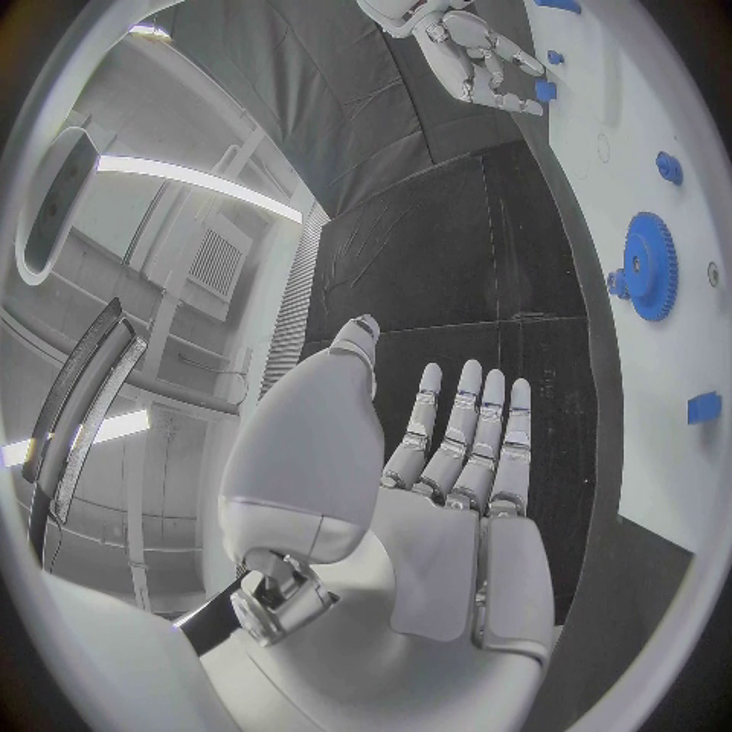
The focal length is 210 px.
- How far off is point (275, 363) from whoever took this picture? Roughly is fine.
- 57 in
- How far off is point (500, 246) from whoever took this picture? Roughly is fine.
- 25 in
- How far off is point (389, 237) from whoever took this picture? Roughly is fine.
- 39 in
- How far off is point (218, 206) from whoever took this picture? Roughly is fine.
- 61 in
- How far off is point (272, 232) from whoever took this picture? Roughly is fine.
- 87 in
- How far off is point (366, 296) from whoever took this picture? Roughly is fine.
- 40 in
